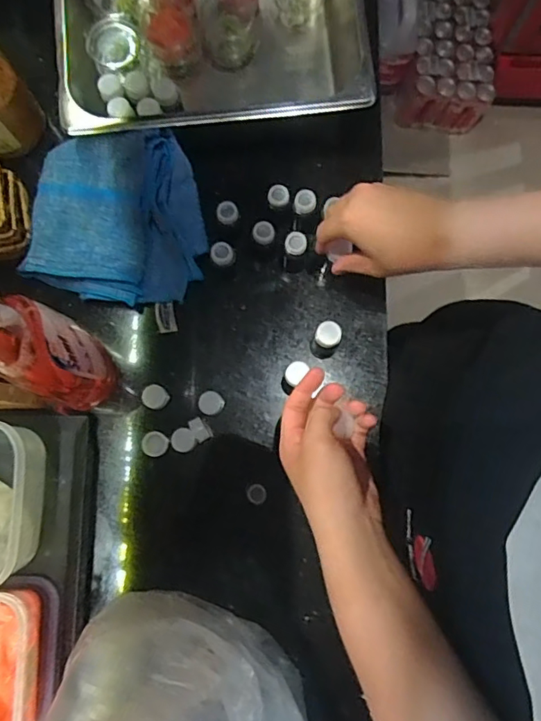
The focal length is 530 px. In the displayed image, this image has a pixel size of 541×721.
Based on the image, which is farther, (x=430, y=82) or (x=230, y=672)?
(x=430, y=82)

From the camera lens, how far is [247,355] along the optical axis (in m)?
0.587

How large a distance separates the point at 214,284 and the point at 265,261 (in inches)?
2.61

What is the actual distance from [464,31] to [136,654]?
171.0 cm

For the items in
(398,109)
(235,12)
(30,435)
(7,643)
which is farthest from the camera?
(398,109)

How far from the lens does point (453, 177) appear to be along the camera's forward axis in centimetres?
158.2

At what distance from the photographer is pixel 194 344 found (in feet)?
1.921

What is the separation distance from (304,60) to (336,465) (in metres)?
0.535

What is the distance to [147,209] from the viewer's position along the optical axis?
0.564 metres

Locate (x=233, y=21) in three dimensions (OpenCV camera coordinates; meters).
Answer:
(-0.044, -0.398, 0.617)

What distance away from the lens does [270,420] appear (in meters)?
0.571

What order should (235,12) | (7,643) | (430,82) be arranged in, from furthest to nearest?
(430,82), (235,12), (7,643)

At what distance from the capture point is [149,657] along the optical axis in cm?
40.7

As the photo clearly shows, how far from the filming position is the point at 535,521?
0.881 ft

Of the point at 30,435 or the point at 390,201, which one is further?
the point at 30,435

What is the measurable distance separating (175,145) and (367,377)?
326 millimetres

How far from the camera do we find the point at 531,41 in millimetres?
1389

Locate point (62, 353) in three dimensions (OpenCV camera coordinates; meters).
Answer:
(-0.184, -0.006, 0.465)

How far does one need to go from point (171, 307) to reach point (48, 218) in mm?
167

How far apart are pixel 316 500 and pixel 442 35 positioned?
1.553 m

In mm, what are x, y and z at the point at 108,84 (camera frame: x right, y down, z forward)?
(-180, -307, 583)

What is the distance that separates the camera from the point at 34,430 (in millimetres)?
557

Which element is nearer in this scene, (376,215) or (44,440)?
(376,215)
